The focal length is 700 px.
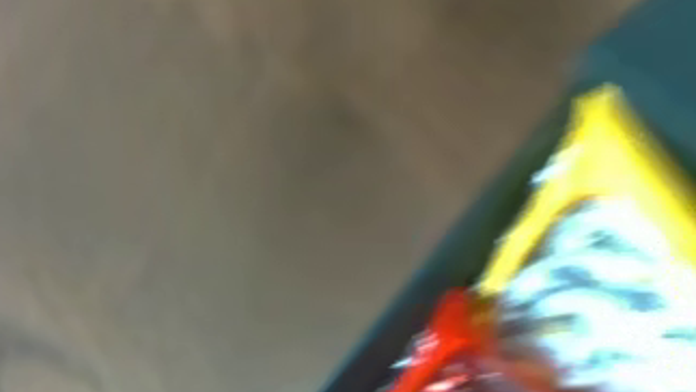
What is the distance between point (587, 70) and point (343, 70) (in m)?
0.161

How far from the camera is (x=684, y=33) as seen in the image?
0.223 m

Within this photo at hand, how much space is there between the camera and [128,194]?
393mm

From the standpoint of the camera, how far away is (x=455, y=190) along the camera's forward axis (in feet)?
1.025

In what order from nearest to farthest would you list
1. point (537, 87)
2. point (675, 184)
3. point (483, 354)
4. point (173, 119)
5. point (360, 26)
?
point (675, 184) → point (483, 354) → point (537, 87) → point (360, 26) → point (173, 119)

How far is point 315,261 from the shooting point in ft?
1.091

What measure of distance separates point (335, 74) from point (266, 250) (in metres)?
0.095

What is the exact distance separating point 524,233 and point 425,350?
0.171 feet

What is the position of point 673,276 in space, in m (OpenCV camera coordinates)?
(0.097, 0.024, 0.200)

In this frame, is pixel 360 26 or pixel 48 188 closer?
pixel 360 26

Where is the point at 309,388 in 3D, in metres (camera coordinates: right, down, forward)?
(-0.017, 0.087, 0.316)

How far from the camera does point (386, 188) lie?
32.7 cm

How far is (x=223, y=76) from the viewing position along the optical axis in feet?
1.274

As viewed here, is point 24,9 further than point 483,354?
Yes

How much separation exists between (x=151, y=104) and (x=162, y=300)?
0.114 metres

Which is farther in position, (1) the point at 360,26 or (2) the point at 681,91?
(1) the point at 360,26

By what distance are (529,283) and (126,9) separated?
0.316 meters

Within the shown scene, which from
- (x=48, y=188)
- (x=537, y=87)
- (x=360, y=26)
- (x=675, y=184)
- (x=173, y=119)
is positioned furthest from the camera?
(x=48, y=188)

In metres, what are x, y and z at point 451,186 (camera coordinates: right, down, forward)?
(0.047, -0.004, 0.314)

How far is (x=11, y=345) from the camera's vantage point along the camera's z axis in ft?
1.308

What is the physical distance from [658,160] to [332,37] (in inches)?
7.79

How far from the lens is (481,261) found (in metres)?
0.240

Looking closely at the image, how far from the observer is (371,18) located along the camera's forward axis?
1.176 feet
